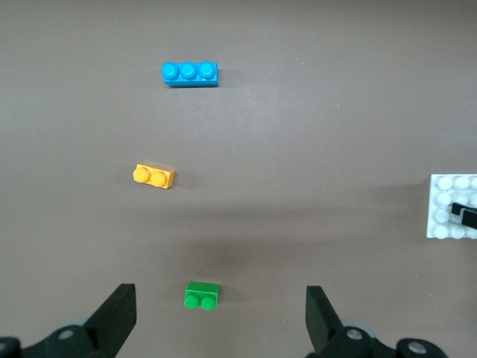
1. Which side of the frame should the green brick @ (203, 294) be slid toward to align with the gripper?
Right.
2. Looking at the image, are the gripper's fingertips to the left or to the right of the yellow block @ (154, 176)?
Right.
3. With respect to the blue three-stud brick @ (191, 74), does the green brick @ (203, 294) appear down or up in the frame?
Down.
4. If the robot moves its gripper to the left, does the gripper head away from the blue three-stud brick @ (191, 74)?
No.
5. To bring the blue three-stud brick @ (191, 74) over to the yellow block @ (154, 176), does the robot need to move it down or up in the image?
Down.
